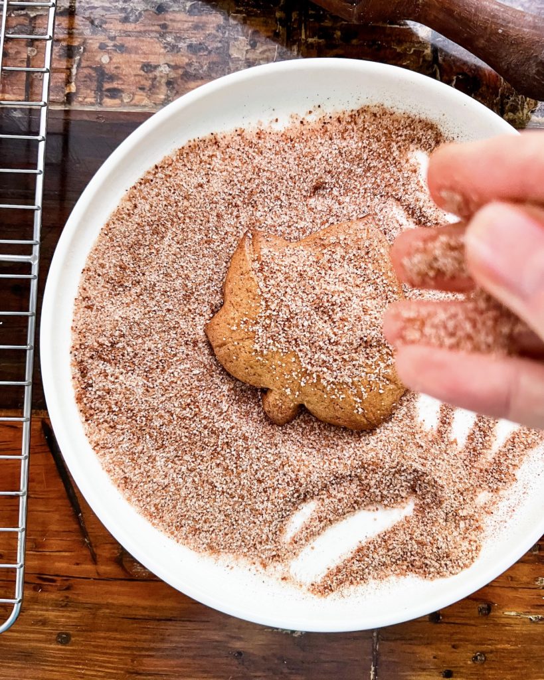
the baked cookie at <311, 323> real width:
7 centimetres
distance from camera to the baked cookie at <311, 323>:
28 centimetres
